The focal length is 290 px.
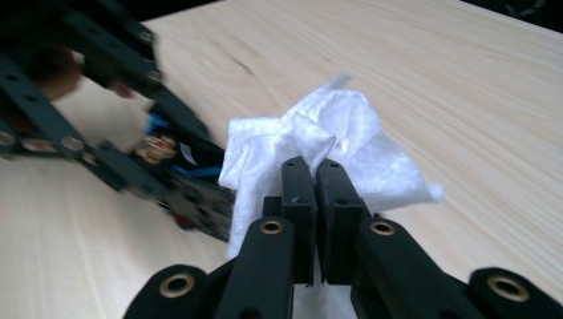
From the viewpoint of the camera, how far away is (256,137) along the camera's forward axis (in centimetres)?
11.8

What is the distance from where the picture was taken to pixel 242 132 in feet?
0.42

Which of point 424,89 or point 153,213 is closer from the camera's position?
point 153,213

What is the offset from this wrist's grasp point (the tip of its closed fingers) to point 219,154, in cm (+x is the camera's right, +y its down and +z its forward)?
(-4.2, -0.9, 4.4)

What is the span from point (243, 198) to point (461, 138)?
202mm

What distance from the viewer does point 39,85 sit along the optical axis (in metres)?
0.16

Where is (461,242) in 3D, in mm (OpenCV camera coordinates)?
(108, 50, 172)

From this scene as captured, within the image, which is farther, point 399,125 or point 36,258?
point 399,125

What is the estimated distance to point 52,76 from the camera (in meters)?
0.17

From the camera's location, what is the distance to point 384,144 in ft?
0.40

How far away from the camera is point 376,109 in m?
0.26

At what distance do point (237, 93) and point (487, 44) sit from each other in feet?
0.95

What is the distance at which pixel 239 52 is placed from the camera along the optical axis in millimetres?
328

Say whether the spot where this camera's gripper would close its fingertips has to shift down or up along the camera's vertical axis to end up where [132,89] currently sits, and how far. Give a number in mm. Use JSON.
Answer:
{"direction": "up", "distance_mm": 45}

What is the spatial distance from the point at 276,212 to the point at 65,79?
166 millimetres

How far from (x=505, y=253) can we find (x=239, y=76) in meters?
0.26

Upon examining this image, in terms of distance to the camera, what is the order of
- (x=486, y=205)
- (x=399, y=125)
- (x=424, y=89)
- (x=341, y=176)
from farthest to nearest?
1. (x=424, y=89)
2. (x=399, y=125)
3. (x=486, y=205)
4. (x=341, y=176)

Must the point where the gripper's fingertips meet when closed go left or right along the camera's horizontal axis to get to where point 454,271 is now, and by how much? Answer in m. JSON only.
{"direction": "right", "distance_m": 0.088}

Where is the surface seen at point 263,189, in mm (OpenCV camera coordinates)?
(-6, 11, 103)

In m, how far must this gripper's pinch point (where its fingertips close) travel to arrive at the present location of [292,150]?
0.01

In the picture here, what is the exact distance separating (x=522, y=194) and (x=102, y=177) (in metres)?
0.25

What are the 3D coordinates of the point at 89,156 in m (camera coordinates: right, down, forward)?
(-0.087, -0.001, 0.131)

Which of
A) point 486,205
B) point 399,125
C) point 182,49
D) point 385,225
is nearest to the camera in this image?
point 385,225

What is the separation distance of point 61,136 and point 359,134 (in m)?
0.13

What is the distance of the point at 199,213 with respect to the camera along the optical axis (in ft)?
0.52

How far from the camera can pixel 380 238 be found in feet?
0.21

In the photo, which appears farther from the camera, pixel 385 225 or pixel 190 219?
pixel 190 219
